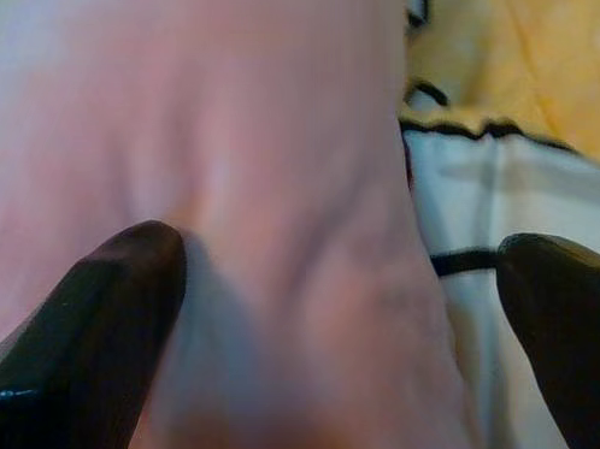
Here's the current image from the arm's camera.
From the viewpoint of this photo, the spot at pixel (571, 385) is 8.0 centimeters away.
The spot at pixel (143, 259) sits 8.4 centimeters from the camera.
From the lens, the spot at pixel (488, 0) is about 26.7 centimeters away.
The camera is separated from the spot at pixel (569, 338) by 8.2 centimeters.
The camera sees the spot at pixel (163, 119) at a depth of 11.2 centimeters.
